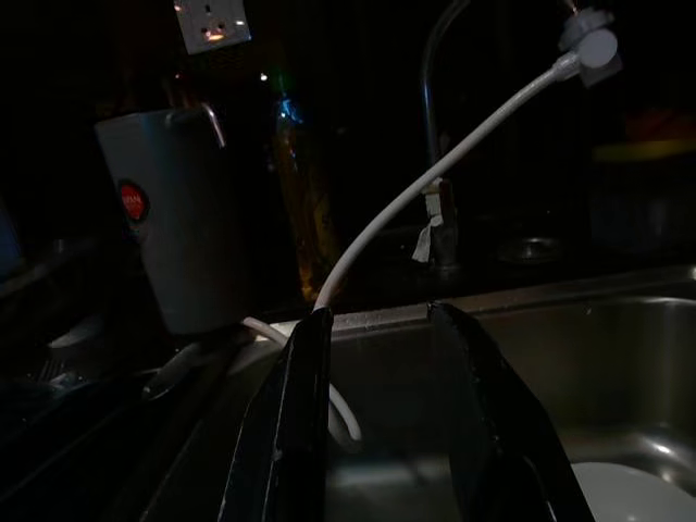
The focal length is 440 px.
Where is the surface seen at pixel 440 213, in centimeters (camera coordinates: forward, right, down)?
(48.3, 9.9, -4.2)

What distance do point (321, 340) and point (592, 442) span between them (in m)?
0.524

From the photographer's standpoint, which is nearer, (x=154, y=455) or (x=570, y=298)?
(x=154, y=455)

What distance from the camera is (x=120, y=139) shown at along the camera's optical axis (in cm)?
44.1

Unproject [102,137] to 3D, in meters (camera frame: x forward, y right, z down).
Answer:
(0.451, -0.253, -0.117)

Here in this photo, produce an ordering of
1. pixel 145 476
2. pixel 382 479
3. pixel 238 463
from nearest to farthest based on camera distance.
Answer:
pixel 238 463, pixel 145 476, pixel 382 479

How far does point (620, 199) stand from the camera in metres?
0.500

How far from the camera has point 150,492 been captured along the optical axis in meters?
0.307

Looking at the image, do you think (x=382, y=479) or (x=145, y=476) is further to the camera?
(x=382, y=479)

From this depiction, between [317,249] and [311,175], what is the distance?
0.280ft

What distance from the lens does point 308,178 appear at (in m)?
0.499

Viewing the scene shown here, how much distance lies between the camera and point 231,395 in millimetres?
443

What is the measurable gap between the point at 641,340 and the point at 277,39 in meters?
0.526

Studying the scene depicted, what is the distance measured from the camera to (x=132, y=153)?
44.1 centimetres

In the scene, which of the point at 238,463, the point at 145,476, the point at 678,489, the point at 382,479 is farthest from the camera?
the point at 382,479

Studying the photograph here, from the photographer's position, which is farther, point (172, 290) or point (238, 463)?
point (172, 290)

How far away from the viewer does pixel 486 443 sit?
0.217 ft

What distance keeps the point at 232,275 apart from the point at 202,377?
120 millimetres

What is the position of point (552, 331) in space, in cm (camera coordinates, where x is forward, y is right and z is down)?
(47.5, 21.8, 8.5)

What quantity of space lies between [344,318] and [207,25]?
0.383 m

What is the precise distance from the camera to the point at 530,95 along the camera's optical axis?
0.384 m

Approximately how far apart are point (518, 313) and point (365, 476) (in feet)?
0.854

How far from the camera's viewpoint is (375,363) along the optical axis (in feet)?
1.635
